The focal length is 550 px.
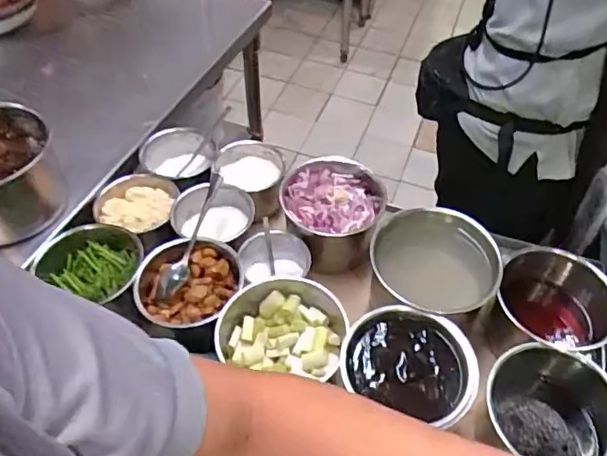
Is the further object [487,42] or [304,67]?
[304,67]

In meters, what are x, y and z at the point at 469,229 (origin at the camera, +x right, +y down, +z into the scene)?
(0.234, 0.002, 0.764)

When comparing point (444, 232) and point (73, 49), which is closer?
point (444, 232)

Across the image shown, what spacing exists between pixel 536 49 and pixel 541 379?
17.08 inches

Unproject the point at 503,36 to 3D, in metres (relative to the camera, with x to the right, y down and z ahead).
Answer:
(0.293, -0.280, 0.778)

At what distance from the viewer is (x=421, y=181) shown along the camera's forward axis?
77.58 inches

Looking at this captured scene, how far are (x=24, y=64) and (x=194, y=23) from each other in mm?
356

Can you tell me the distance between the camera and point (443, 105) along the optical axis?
36.05 inches

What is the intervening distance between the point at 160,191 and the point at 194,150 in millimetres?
126

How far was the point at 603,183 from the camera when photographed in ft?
3.25

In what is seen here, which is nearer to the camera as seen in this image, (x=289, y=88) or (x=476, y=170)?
(x=476, y=170)

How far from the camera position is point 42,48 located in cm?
114.9

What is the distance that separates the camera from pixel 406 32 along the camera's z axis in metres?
2.36

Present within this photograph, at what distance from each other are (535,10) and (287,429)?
612 mm

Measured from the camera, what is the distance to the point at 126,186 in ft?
2.78

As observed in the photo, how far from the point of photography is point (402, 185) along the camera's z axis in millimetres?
2010

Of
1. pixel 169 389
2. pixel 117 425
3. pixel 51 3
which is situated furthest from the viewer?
pixel 51 3

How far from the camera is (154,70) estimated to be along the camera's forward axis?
1.16 metres

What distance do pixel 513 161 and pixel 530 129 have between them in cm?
6.0

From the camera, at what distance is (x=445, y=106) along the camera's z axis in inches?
35.70

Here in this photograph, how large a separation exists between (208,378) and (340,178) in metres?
0.55

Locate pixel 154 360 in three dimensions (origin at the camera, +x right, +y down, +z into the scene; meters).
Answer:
(-0.078, 0.069, 0.303)

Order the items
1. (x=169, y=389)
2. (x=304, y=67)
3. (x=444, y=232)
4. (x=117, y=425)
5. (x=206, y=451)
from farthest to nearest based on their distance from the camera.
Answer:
(x=304, y=67)
(x=444, y=232)
(x=206, y=451)
(x=169, y=389)
(x=117, y=425)
